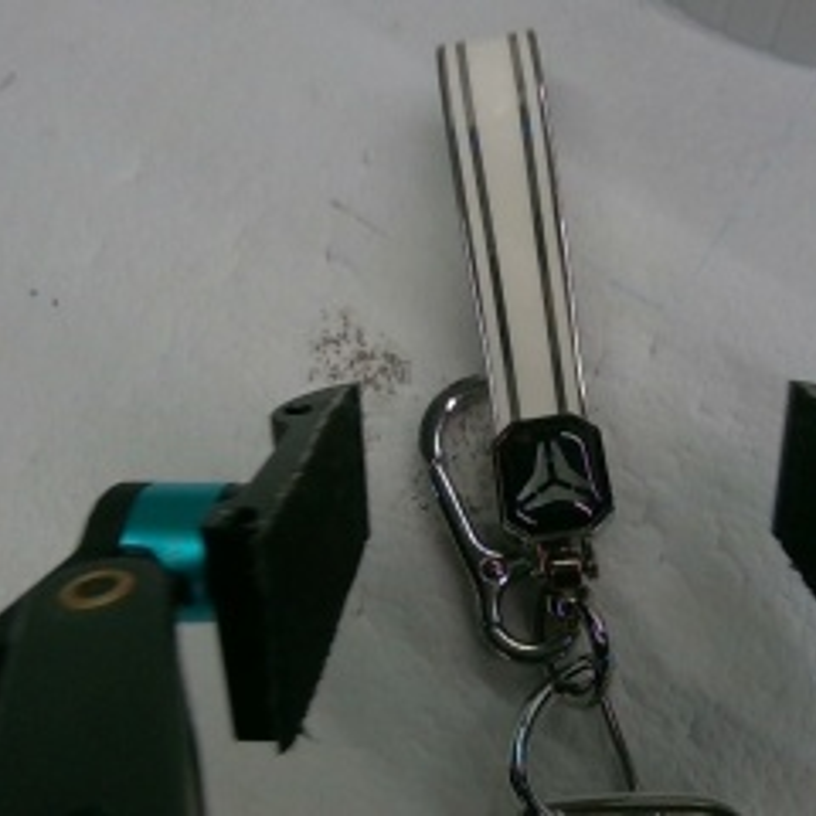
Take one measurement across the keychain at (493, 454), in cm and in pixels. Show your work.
Real size: about 2.7 cm
Endpoints: (430, 470), (592, 429)
Apparent size = sqrt((592 - 430)^2 + (470 - 429)^2) = 167 px
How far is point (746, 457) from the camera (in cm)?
11.7
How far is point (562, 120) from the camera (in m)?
0.14
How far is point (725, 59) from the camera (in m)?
0.14
